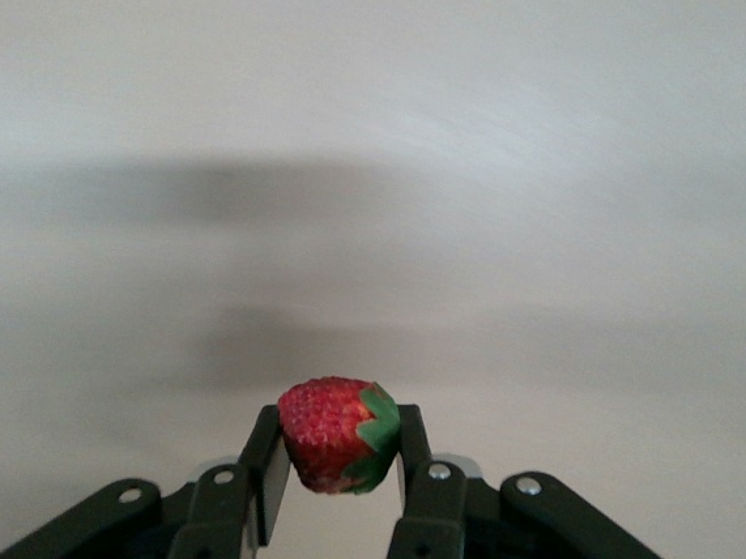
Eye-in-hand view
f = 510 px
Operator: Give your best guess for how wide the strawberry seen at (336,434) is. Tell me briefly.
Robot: Something like 32 mm.
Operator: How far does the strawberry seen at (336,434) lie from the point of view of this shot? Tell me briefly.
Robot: About 135 mm.
